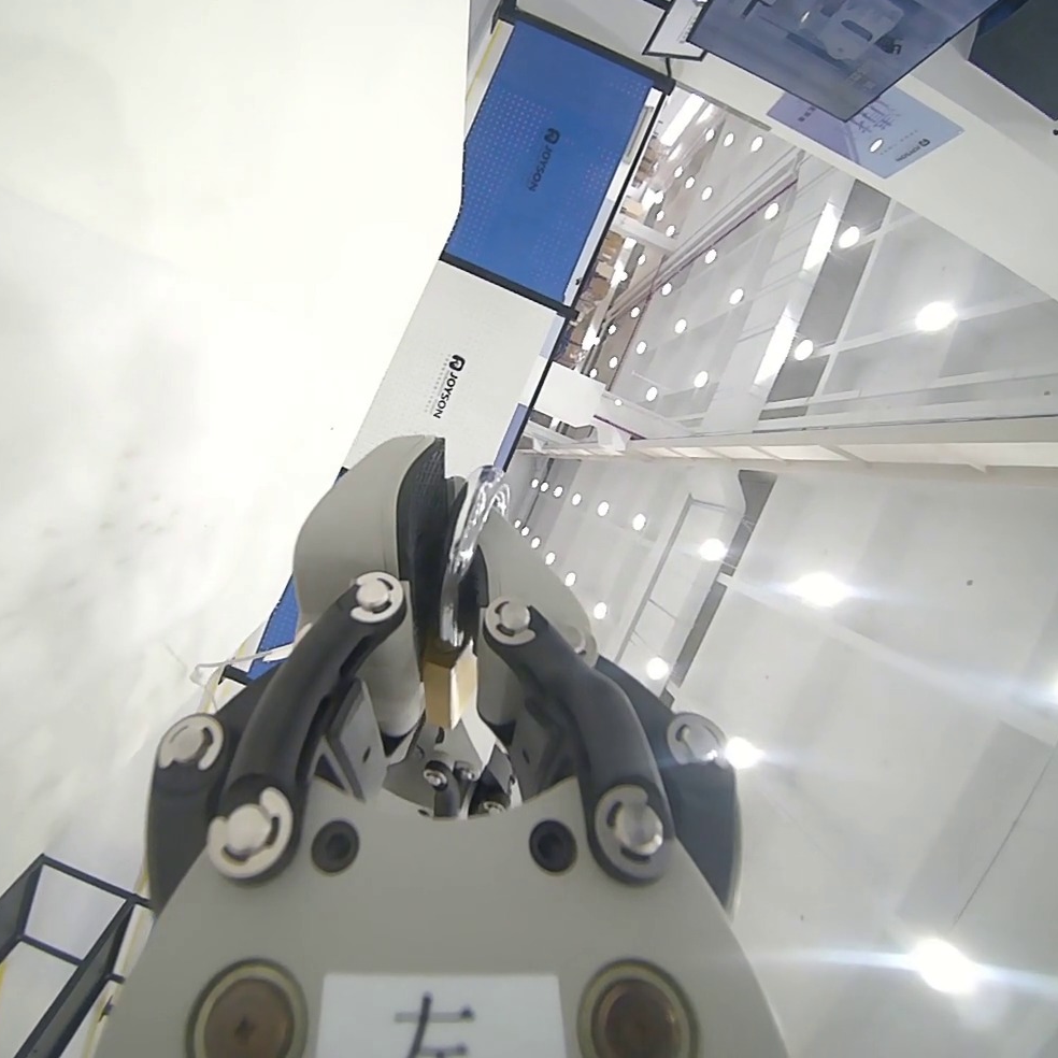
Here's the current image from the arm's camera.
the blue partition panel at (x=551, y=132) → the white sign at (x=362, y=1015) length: 353 cm
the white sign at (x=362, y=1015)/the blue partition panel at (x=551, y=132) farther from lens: the blue partition panel
